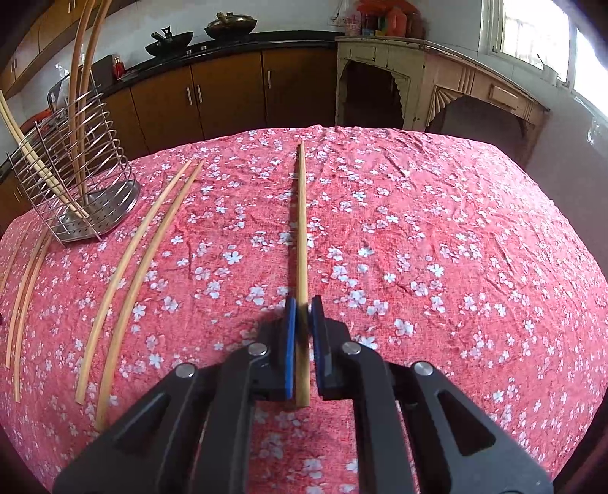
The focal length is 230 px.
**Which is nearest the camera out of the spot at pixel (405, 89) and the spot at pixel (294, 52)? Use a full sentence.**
In the depth comparison of the spot at pixel (405, 89) and the spot at pixel (294, 52), the closer one is the spot at pixel (405, 89).

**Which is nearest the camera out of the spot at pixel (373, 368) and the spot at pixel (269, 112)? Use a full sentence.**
In the depth comparison of the spot at pixel (373, 368) and the spot at pixel (269, 112), the closer one is the spot at pixel (373, 368).

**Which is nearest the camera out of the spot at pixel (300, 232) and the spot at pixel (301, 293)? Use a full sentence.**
In the depth comparison of the spot at pixel (300, 232) and the spot at pixel (301, 293), the closer one is the spot at pixel (301, 293).

